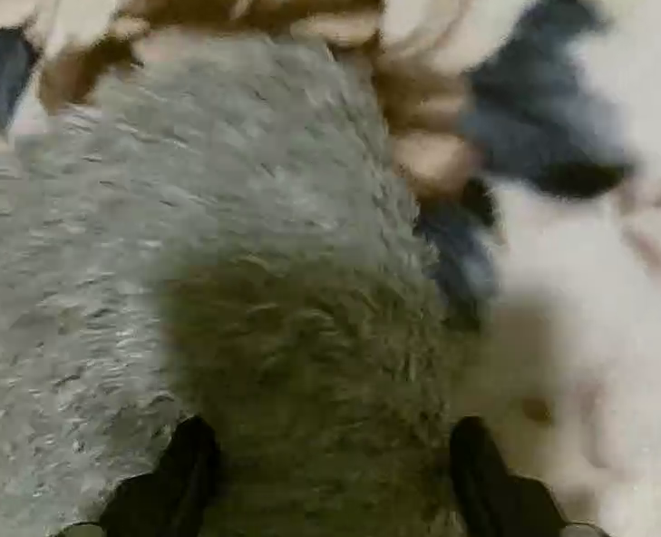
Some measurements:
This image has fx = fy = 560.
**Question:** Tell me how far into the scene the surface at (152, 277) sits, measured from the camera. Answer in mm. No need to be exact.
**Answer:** 126 mm

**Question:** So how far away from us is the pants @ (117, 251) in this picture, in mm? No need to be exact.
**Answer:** 130 mm

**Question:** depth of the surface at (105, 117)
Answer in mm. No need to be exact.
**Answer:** 133 mm

